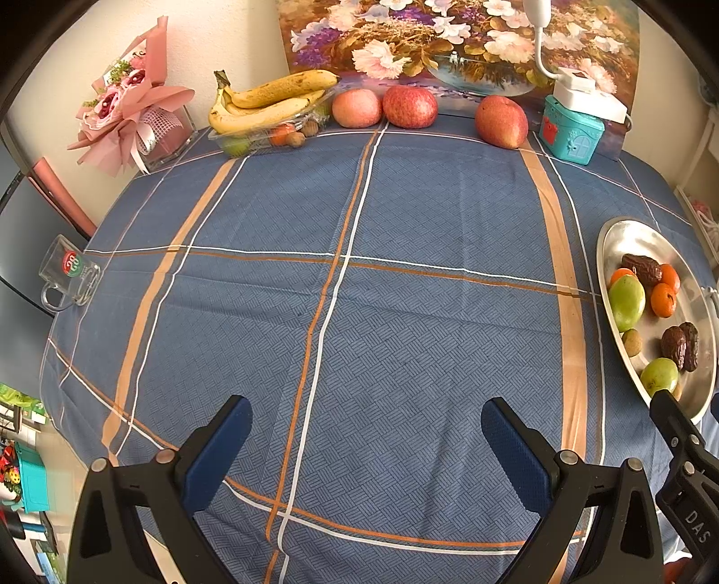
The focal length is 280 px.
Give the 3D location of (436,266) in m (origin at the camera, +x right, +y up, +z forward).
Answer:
(0.061, 0.041, 0.223)

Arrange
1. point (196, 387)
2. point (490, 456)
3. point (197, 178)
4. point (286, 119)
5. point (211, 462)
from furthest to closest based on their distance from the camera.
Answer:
point (197, 178) > point (286, 119) > point (196, 387) > point (490, 456) > point (211, 462)

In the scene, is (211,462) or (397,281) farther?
(397,281)

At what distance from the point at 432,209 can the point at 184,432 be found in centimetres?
30.8

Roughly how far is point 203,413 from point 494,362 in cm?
23.4

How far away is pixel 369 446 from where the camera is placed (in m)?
0.17

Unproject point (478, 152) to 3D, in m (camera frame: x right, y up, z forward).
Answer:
(0.144, 0.204, 0.280)

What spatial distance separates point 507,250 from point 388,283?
0.12 metres

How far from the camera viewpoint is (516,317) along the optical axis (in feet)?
0.64

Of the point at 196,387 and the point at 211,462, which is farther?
the point at 196,387

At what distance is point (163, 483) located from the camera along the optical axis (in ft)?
0.16

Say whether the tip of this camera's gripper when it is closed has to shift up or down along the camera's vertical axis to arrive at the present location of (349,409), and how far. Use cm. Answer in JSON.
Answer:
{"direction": "down", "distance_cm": 3.0}

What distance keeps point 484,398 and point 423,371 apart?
4.9cm

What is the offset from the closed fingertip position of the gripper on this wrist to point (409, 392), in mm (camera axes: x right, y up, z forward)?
(32, -18, 53)

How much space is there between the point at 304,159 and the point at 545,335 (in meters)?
0.34

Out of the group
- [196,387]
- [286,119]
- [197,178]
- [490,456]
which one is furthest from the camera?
[197,178]

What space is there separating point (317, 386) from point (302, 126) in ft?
1.07

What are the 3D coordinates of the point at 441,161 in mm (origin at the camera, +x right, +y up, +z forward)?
(91, 180, 277)

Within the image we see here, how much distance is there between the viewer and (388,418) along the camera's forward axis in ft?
0.58

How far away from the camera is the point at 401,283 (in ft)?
0.72

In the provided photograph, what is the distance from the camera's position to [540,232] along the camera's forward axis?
222mm

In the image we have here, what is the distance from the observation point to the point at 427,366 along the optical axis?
19.0 centimetres

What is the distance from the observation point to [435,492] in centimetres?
15.1

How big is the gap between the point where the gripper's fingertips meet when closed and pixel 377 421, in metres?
0.06

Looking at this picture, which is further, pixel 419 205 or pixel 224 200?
pixel 224 200

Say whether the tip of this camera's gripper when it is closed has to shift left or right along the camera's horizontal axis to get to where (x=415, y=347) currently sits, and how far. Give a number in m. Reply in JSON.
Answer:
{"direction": "right", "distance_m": 0.038}

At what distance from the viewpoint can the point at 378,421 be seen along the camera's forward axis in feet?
0.58
